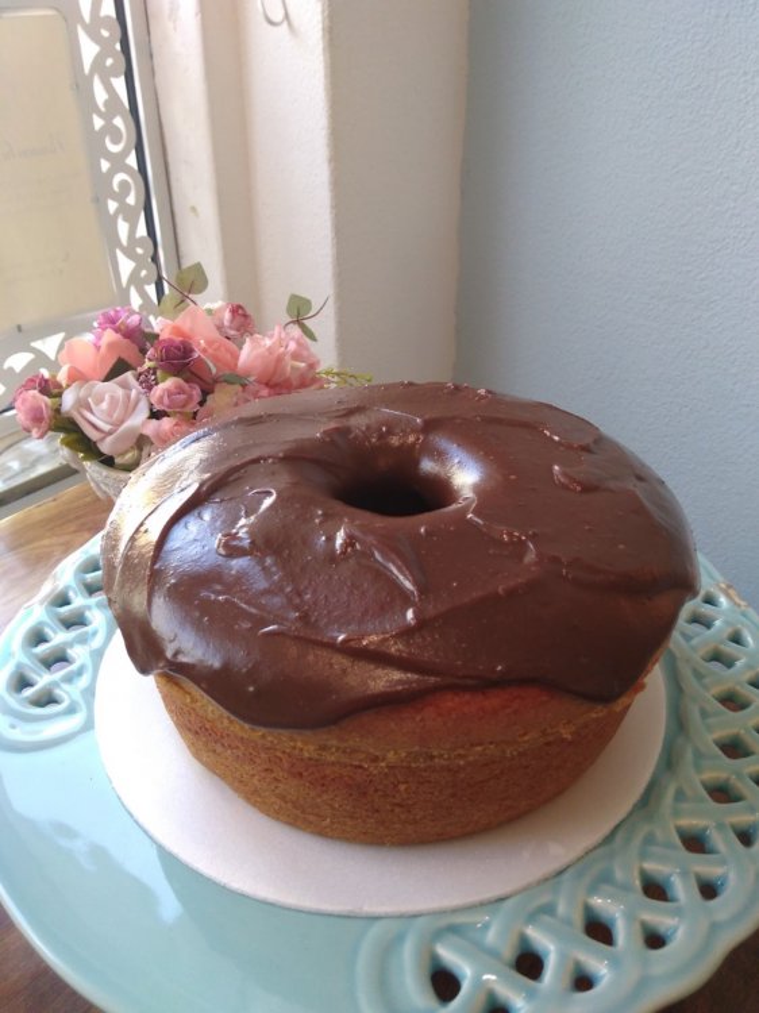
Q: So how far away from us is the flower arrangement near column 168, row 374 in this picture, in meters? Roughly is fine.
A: Roughly 0.72 m.
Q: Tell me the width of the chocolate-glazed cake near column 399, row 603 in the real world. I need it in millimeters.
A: Roughly 243 mm.
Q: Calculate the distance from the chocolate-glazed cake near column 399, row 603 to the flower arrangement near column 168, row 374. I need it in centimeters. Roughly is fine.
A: Roughly 28 cm.
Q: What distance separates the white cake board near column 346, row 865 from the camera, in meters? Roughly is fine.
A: Roughly 0.54 m.
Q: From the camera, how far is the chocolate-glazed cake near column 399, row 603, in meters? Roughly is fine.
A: Roughly 0.50 m.
